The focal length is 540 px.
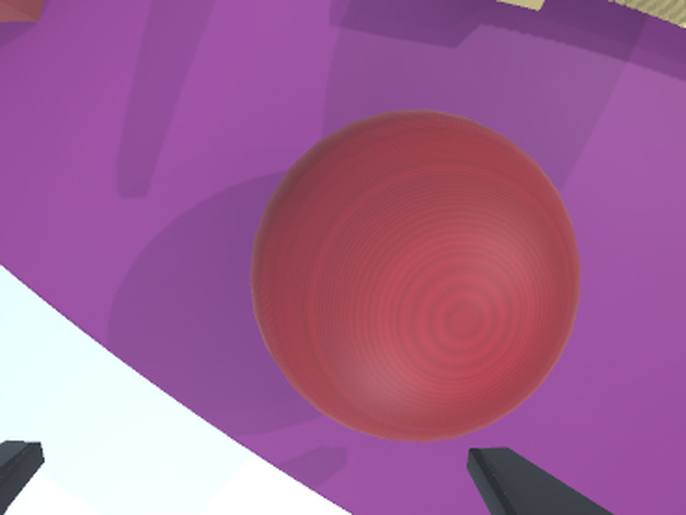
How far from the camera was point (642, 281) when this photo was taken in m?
0.128

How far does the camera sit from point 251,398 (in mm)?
124

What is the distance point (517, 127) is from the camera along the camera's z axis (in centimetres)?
11.9

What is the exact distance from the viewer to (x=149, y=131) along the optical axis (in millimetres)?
112

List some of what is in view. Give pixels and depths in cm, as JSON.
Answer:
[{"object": "ball", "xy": [415, 276], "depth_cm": 6.5}]

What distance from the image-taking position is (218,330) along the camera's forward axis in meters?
0.121
